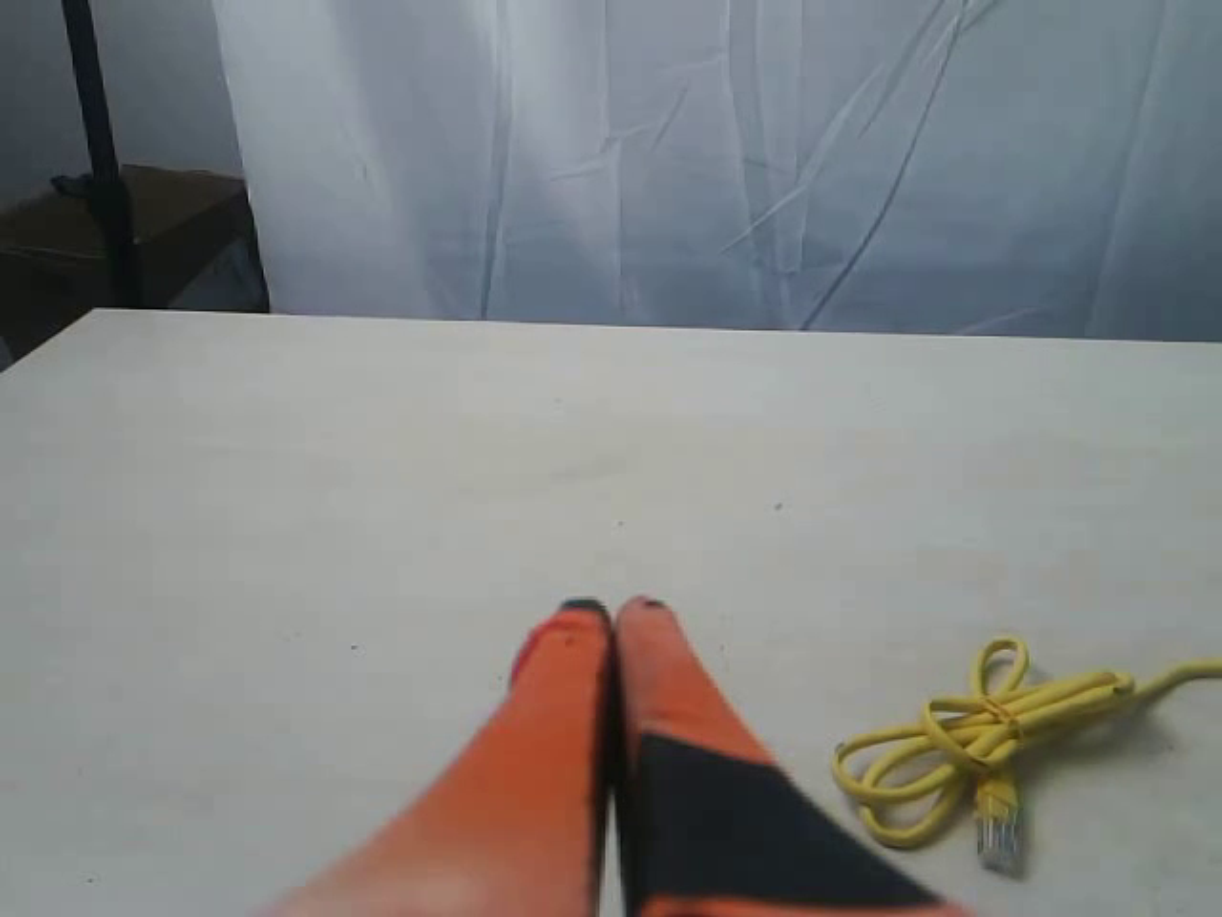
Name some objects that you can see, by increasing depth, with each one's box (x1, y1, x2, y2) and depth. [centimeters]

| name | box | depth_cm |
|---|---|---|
| yellow ethernet cable | [832, 636, 1222, 875] | 32.9 |
| white plastic sheet | [214, 0, 1222, 338] | 78.1 |
| black pole | [53, 0, 143, 308] | 80.6 |
| brown cardboard box | [0, 166, 258, 357] | 83.2 |

